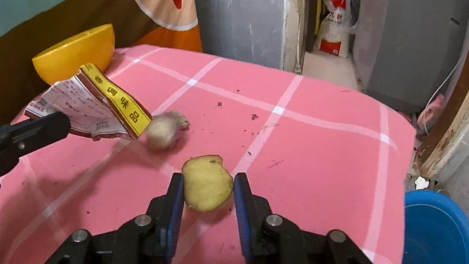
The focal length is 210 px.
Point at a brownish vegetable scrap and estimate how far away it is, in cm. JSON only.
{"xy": [165, 131], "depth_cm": 16.6}
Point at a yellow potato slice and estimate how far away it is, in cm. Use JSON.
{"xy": [208, 187], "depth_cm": 10.9}
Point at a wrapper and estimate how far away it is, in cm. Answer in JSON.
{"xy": [90, 108], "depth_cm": 11.7}
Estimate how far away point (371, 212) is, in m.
0.093
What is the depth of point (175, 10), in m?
0.427
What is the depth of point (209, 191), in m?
0.109
